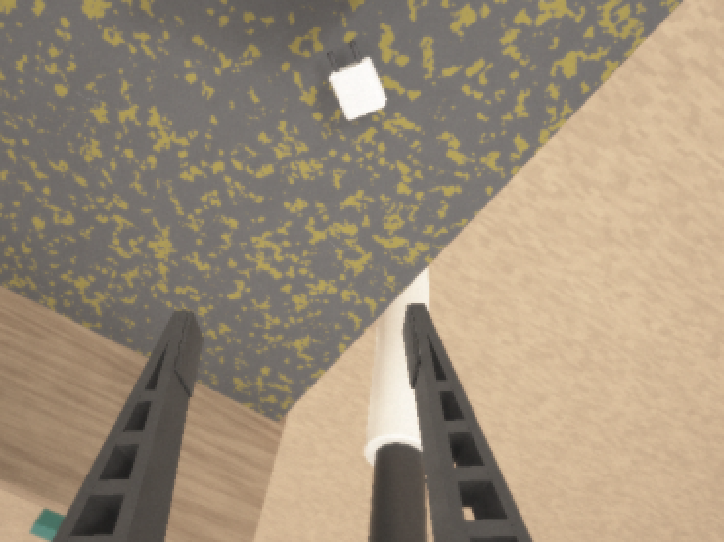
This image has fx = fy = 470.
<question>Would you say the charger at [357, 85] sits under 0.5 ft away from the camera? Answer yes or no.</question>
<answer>No.</answer>
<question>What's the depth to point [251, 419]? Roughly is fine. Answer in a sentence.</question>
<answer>It's 2 ft away.</answer>
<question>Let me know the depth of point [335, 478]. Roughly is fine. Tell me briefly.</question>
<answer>8 ft or so.</answer>
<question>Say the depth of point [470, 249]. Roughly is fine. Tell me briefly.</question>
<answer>Depth: 5 ft.</answer>
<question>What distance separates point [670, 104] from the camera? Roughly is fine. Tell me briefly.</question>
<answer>4 ft or so.</answer>
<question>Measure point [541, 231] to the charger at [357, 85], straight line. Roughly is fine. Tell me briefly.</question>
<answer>About 4 ft, straight-line.</answer>
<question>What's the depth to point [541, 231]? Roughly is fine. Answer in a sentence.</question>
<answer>Point [541, 231] sits about 5 ft away.</answer>
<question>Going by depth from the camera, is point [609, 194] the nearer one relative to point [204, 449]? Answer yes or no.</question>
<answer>No.</answer>
